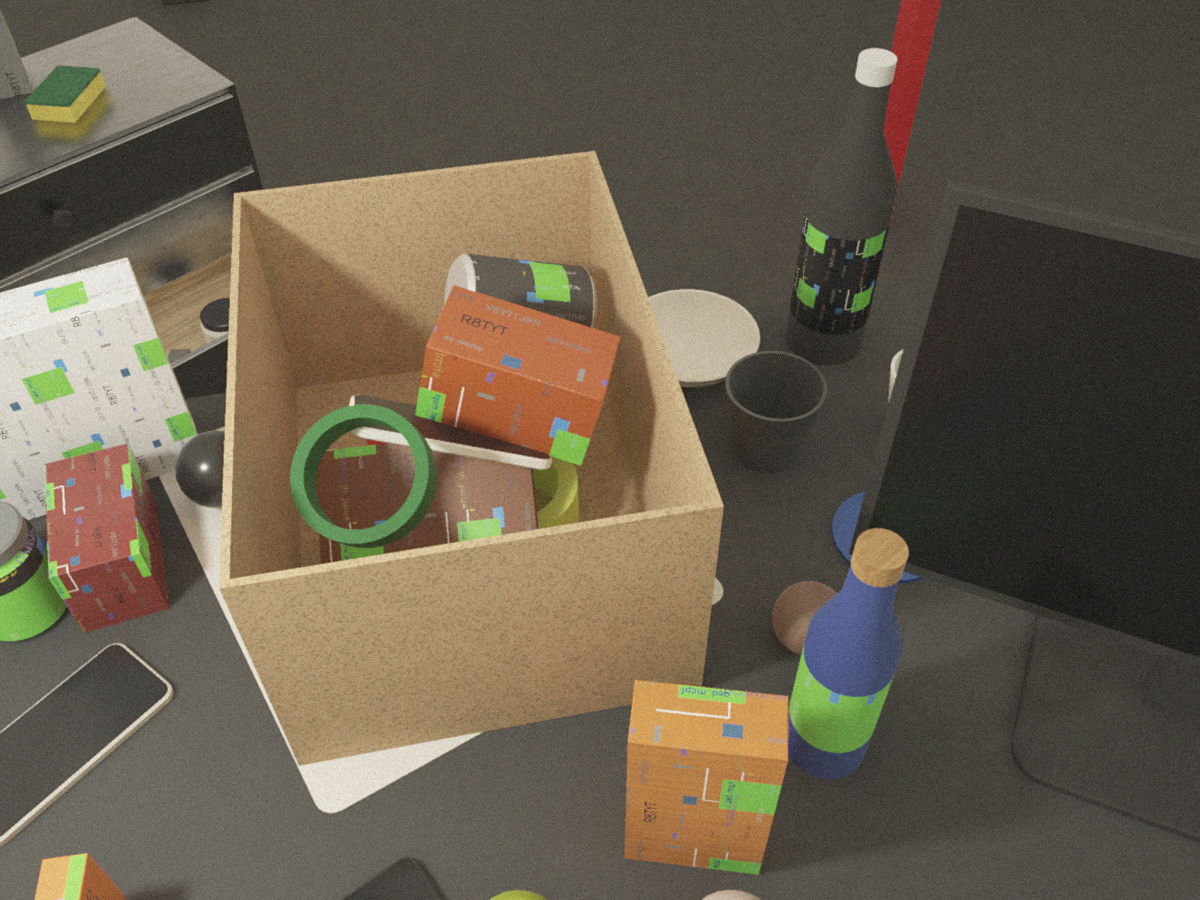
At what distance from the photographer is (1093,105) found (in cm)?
300.5

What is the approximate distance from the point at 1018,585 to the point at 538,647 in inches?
13.24

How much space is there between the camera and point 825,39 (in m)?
3.265

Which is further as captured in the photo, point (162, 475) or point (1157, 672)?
point (162, 475)

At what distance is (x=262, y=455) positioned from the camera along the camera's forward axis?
31.77 inches

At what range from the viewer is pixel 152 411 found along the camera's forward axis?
0.930 metres

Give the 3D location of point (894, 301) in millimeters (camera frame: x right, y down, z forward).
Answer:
(306, -154, 1139)

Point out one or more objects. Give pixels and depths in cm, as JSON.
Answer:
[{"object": "box", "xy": [703, 775], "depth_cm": 64.2}, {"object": "bottle", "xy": [845, 225], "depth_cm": 95.4}]

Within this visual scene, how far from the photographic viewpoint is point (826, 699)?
711mm

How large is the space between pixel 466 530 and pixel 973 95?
2.680m

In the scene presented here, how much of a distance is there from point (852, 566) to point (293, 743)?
40.7cm

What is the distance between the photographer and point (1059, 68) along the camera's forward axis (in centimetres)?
314.1

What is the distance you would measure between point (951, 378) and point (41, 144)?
1.476 m

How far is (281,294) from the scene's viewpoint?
97.0 centimetres

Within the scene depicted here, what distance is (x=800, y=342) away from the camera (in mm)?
1070

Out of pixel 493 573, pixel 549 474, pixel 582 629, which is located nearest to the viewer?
pixel 493 573

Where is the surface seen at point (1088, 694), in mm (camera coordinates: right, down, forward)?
(364, 182, 817)

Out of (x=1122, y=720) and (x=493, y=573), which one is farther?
(x=1122, y=720)
